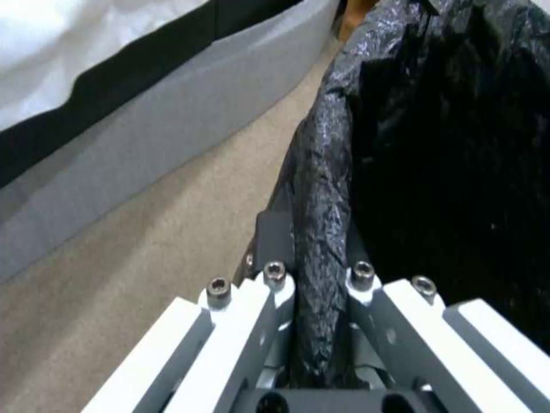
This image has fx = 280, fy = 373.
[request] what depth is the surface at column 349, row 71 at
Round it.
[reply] Close to 14 centimeters.
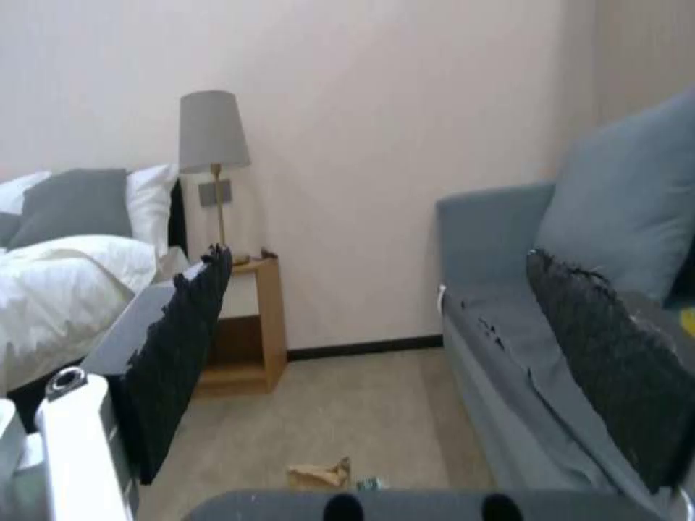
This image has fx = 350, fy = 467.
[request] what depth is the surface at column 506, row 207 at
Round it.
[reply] Close to 158 centimeters.
